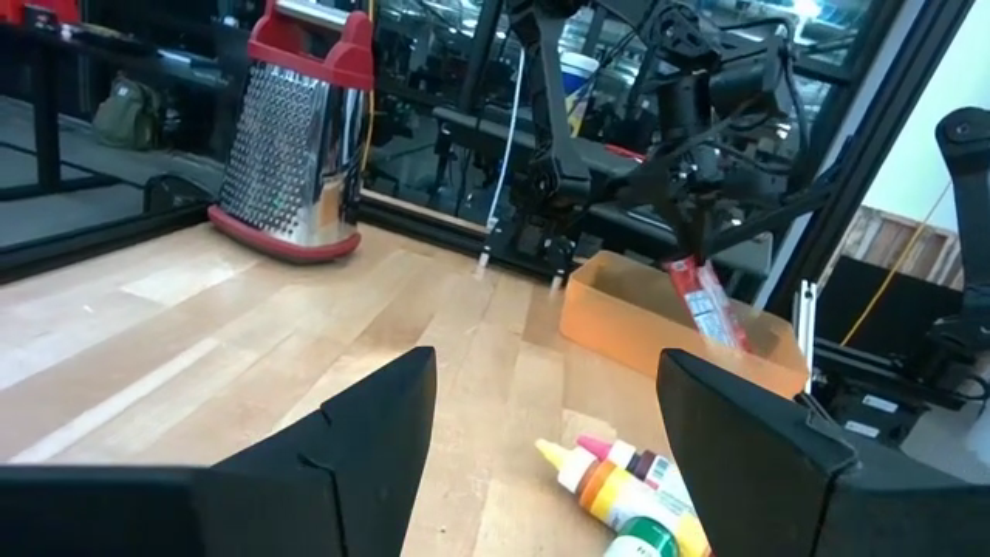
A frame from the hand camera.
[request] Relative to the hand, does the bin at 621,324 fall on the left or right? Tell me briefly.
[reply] Right, that's it.
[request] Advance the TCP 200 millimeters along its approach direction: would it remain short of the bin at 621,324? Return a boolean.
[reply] true
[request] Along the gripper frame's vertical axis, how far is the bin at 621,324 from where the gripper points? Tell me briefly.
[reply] Shift 168 millimeters down.
